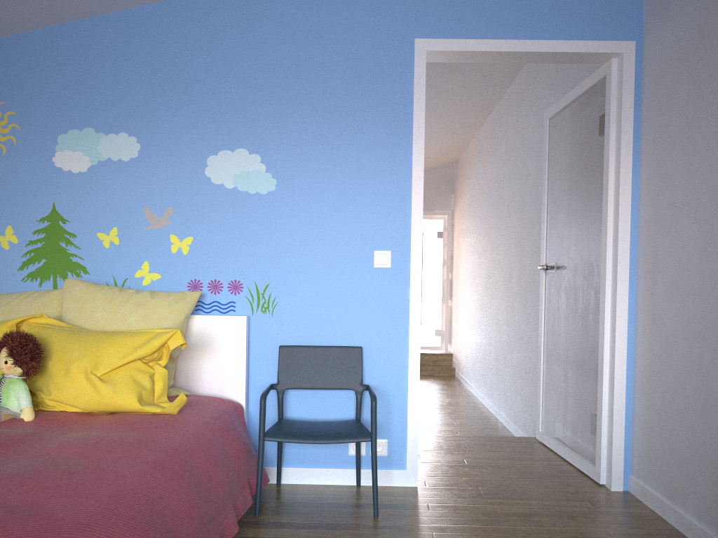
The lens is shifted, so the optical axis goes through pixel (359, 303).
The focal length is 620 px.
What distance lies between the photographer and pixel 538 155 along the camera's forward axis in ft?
15.4

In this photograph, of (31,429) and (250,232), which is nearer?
(31,429)

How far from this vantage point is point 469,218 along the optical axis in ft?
26.0

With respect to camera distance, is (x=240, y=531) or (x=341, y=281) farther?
(x=341, y=281)

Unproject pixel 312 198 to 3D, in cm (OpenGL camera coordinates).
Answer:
(-22, 50, -296)

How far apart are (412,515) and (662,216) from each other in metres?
1.67

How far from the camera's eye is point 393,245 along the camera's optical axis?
2.96 meters

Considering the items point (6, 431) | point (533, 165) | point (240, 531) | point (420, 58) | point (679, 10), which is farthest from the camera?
point (533, 165)

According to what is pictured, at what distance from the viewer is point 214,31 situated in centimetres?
295

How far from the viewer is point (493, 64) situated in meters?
4.96

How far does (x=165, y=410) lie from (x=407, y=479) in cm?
124

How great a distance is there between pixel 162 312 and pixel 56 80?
1279 mm

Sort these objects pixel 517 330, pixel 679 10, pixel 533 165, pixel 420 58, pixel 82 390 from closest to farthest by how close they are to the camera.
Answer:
1. pixel 82 390
2. pixel 679 10
3. pixel 420 58
4. pixel 533 165
5. pixel 517 330

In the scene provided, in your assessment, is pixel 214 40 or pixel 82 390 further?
pixel 214 40

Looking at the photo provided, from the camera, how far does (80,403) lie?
224cm

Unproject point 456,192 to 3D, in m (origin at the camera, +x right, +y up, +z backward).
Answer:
(1.44, 1.63, -9.20)

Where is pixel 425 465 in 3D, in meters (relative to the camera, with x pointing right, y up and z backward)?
(0.36, -0.87, -3.33)

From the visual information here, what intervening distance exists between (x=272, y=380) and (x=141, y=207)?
1.04 m

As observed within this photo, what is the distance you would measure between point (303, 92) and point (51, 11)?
120 cm

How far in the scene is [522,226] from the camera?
5149 millimetres

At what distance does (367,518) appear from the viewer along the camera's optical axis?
2.55 m

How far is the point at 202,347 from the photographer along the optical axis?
2.90 m

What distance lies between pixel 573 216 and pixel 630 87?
757 millimetres
